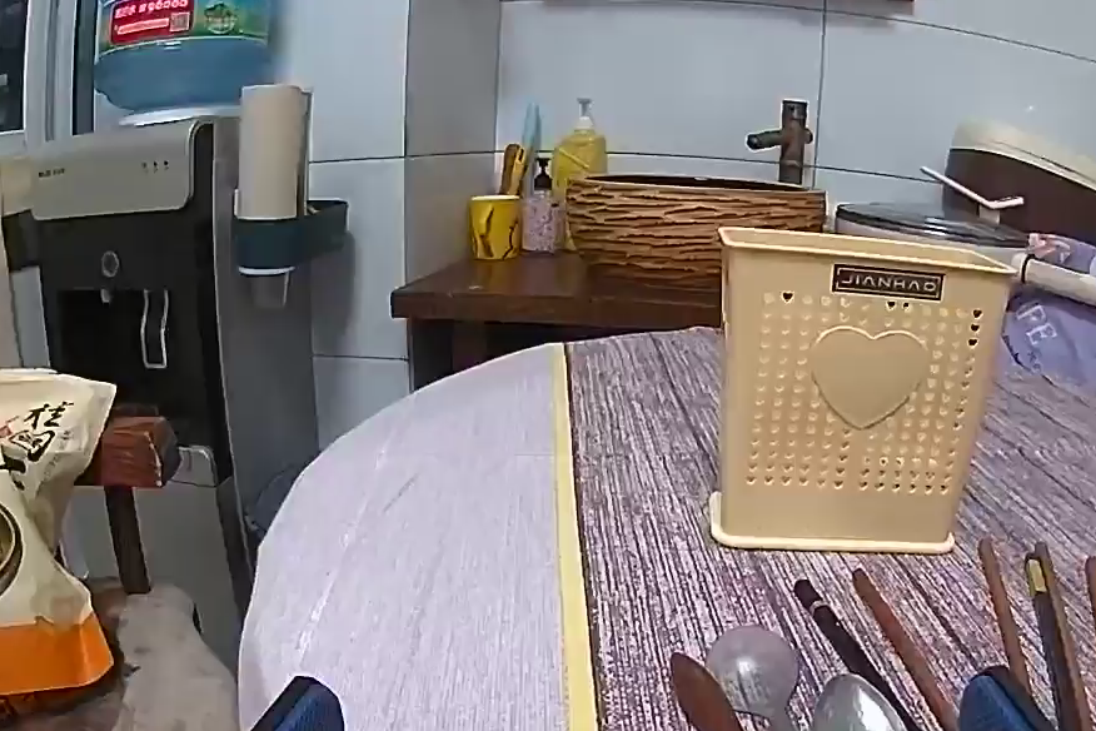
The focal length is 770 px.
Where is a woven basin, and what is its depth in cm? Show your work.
Position in the image: (651, 227)
Edges: (692, 282), (697, 178)
Apparent size = sqrt((697 - 692)**2 + (282 - 178)**2) = 104 px
Actual size ~ 13.7 cm
Distance from the camera = focal length * actual size / apparent size = 770 * 13.7 / 104 = 101.4 cm
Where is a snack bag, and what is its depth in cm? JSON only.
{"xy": [18, 470], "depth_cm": 37.7}
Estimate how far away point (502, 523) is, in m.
0.405
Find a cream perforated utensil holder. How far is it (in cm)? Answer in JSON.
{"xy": [858, 346], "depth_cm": 34.7}
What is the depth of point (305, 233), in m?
0.851
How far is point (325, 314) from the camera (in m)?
1.079
